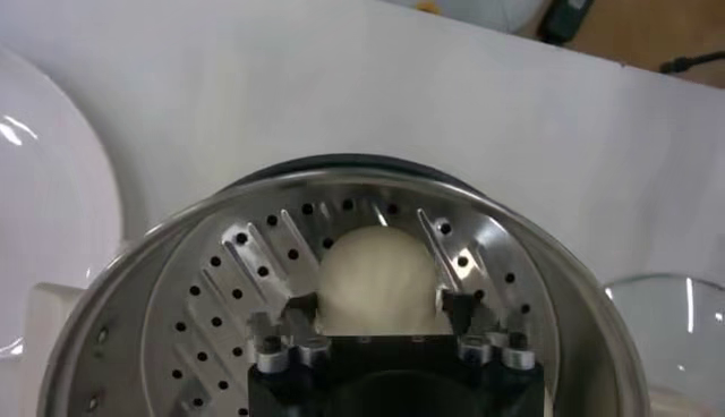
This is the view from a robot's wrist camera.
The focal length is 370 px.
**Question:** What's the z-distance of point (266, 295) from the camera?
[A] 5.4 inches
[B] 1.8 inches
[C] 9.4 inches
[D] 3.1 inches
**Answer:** [C] 9.4 inches

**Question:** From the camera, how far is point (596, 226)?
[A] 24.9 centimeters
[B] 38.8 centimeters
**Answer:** [B] 38.8 centimeters

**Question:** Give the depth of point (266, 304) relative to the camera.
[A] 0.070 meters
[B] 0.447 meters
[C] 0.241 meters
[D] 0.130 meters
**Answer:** [C] 0.241 meters

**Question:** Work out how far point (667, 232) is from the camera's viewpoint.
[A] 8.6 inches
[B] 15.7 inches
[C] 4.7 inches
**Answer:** [B] 15.7 inches

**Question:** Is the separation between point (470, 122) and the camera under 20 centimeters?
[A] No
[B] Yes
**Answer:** [A] No

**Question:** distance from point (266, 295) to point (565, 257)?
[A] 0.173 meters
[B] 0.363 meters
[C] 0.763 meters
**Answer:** [A] 0.173 meters

